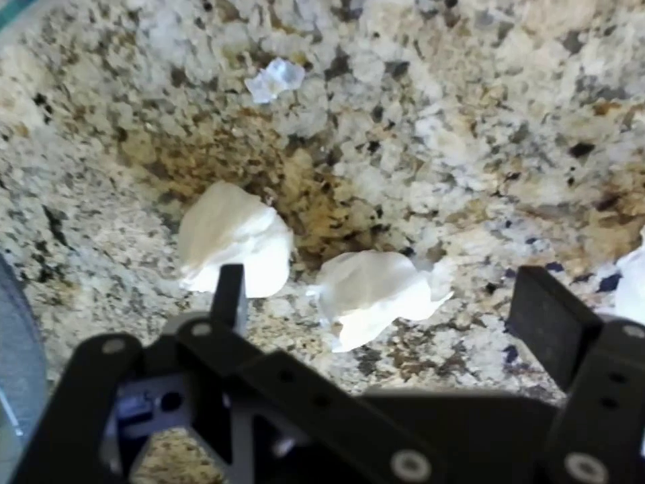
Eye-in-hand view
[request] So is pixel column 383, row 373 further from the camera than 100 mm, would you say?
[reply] Yes.
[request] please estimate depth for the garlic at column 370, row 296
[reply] Approximately 228 mm.
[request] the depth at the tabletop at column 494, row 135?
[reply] Approximately 219 mm.
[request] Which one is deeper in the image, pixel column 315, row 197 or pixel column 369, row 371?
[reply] Pixel column 369, row 371.
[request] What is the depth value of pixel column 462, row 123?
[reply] Approximately 219 mm.
